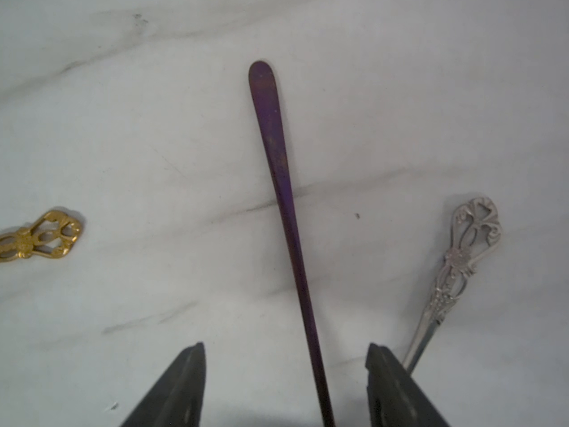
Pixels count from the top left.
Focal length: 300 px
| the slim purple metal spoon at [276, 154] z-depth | 126 mm |
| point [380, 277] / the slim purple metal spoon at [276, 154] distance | 64 mm |
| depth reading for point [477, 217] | 123 mm |
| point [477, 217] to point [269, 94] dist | 98 mm |
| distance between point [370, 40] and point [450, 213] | 78 mm |
